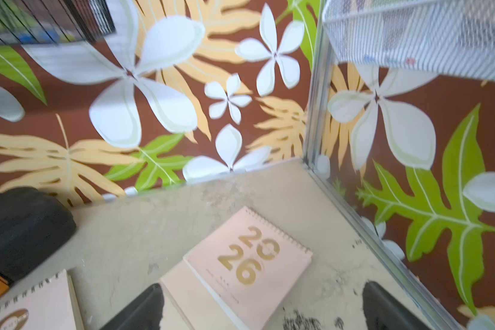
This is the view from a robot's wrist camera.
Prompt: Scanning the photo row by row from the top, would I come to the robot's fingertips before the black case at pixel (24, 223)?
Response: no

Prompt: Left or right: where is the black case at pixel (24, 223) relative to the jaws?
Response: left

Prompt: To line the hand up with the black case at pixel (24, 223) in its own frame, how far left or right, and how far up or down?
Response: 14 inches to the left; 4 inches down

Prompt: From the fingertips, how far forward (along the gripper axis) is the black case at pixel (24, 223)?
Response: approximately 7 inches

